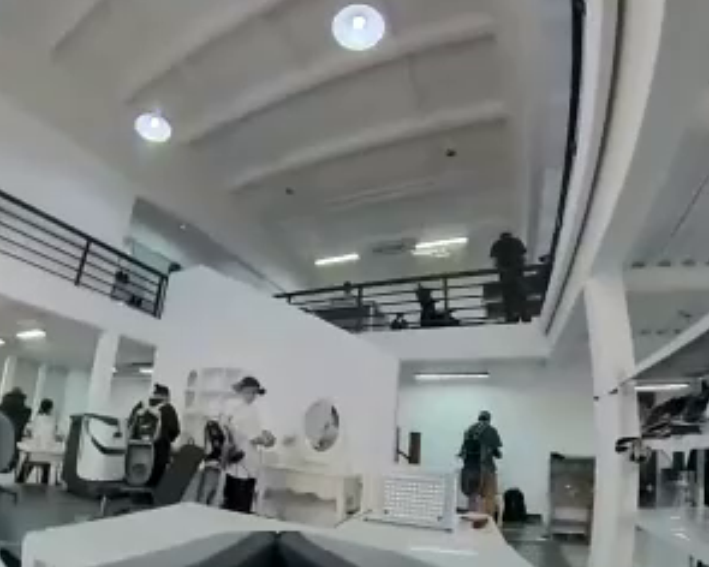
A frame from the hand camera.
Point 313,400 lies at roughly 3.73 meters from the camera.
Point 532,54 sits 3.63 meters from the camera.
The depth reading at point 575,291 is 2.90 meters.
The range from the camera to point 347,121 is 5.57 meters.
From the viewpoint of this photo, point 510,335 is 4.63 meters away.
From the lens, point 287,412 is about 3.75 meters away.
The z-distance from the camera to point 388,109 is 5.38 meters.
